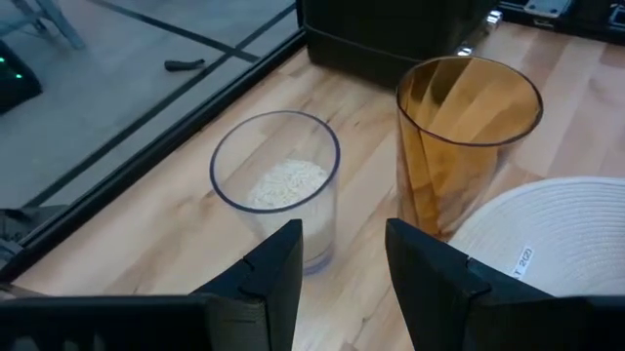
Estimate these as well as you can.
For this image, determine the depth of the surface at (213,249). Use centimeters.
33.9 cm
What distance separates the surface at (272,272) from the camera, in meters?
0.067 m
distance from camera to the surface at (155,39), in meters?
2.428 m
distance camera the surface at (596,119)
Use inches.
15.1 in
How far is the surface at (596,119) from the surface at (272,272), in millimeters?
485 mm
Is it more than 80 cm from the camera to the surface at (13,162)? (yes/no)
yes
